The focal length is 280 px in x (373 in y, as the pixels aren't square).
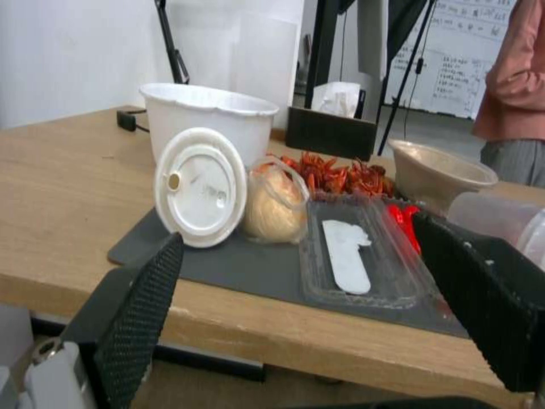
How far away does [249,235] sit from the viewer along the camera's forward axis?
30.8cm

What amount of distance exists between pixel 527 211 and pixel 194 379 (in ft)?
3.468

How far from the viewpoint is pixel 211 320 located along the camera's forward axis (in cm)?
21.0

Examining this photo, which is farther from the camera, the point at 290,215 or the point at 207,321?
the point at 290,215

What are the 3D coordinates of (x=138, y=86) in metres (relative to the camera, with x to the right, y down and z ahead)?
(-0.401, -0.275, 0.815)

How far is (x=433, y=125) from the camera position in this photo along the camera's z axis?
2757 millimetres

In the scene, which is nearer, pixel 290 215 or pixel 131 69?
pixel 290 215

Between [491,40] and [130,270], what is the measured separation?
306.6cm

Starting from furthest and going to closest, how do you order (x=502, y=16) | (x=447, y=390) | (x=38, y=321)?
(x=502, y=16) → (x=38, y=321) → (x=447, y=390)

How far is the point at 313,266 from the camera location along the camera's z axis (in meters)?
0.279

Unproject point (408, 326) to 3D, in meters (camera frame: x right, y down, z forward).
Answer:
(0.115, 0.075, 0.236)

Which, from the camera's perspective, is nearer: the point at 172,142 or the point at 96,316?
the point at 96,316

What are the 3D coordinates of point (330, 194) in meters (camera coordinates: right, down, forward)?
(0.085, -0.017, 0.410)

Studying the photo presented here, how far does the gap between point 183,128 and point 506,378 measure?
1.237ft

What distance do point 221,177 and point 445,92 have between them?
276.0cm

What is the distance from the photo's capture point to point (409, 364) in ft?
0.672

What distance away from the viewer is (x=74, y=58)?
80.3 cm

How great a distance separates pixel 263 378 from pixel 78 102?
3.151ft

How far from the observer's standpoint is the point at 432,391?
20.7 cm

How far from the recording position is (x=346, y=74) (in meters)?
2.458

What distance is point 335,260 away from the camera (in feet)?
0.970

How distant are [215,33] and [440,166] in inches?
24.01

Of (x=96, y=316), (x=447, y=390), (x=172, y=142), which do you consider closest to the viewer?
(x=96, y=316)
